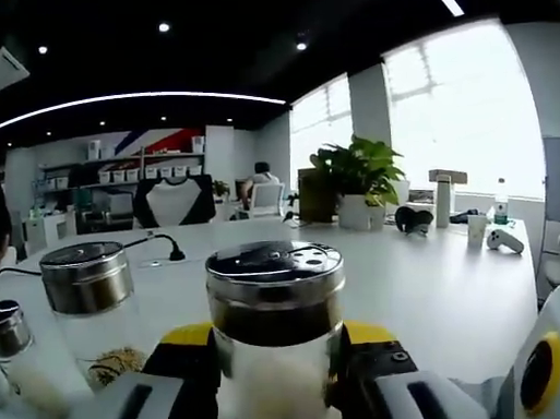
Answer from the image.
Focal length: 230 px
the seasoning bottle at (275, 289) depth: 7 centimetres
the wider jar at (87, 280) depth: 7 centimetres
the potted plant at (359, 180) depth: 81 centimetres
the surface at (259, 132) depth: 543 centimetres
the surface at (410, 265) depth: 40 centimetres
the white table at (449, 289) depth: 27 centimetres
